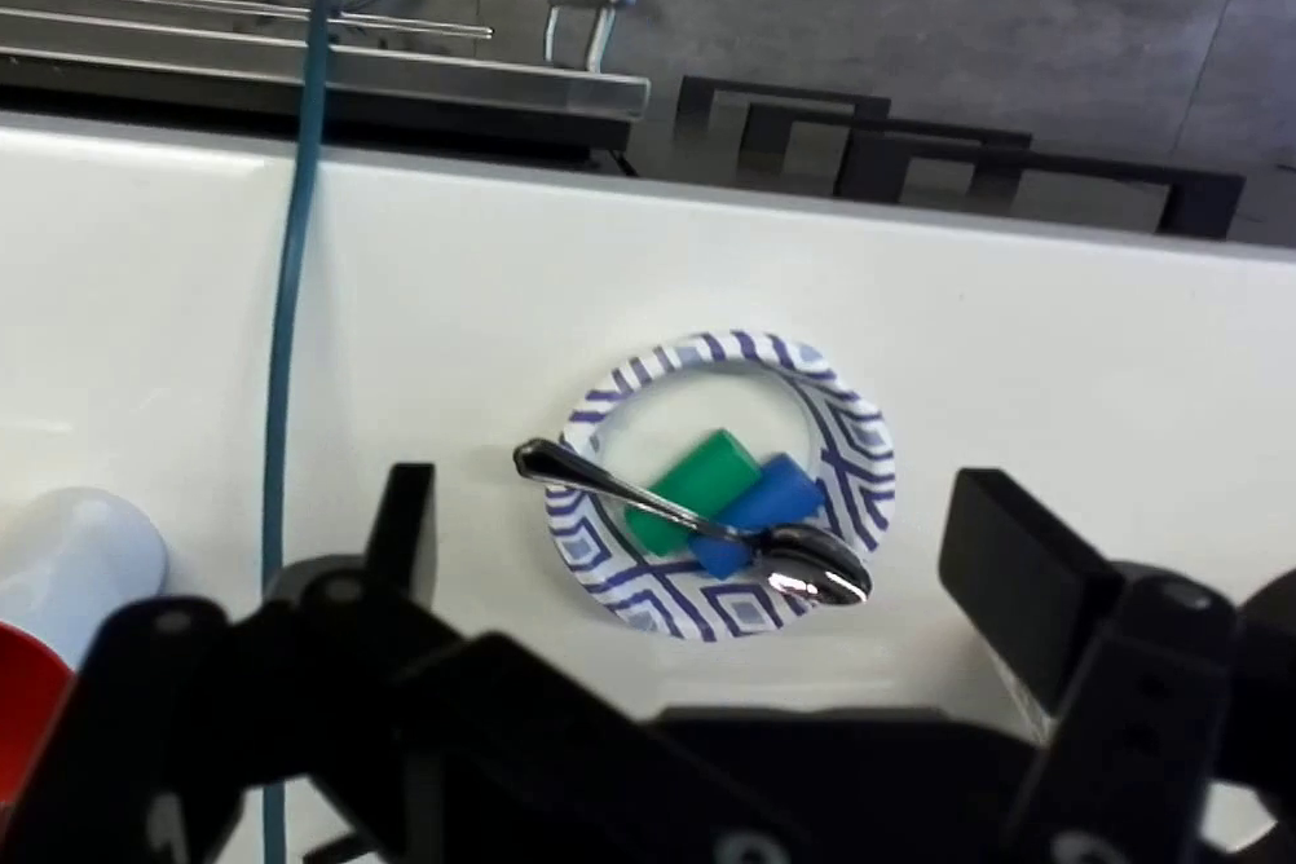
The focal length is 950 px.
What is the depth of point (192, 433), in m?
0.44
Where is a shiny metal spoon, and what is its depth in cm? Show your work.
Position in the image: (809, 564)
Endpoints: (515, 465), (871, 583)
Apparent span = √((871 - 515)² + (583 - 465)²) = 375 px
True span ≈ 16.5 cm
Distance = focal length × true span / apparent span = 950 × 16.5 / 375 = 41.8 cm
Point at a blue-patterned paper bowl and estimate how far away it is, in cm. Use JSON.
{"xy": [660, 594], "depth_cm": 44.3}
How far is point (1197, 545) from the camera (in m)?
0.46
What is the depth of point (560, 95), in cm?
42.9
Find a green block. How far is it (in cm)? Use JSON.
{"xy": [712, 477], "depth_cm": 41.9}
